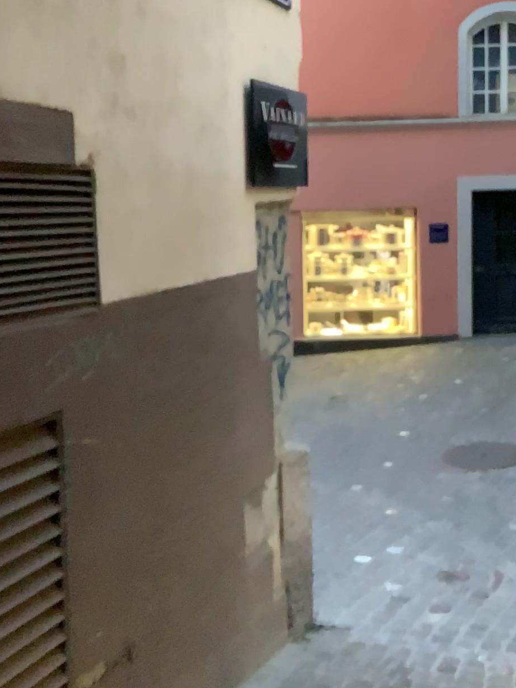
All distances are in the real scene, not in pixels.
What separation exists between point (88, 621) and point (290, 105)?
84.4 inches

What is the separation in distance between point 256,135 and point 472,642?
231 centimetres

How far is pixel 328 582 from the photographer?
182 inches

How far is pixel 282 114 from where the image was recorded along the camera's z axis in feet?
11.8

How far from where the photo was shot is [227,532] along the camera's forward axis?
3375mm

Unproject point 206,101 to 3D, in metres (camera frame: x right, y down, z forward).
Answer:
(-0.18, -0.82, 3.04)

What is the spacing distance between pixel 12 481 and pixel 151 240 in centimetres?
86

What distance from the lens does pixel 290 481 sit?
409 cm

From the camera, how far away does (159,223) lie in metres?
2.75

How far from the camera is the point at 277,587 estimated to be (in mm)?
3896

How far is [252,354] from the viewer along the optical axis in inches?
141

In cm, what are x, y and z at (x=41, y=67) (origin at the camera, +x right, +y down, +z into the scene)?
(-52, -67, 216)

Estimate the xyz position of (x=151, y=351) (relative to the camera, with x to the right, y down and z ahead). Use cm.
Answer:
(-32, 2, 275)

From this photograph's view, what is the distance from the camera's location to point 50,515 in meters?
2.34

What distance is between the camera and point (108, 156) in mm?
2460
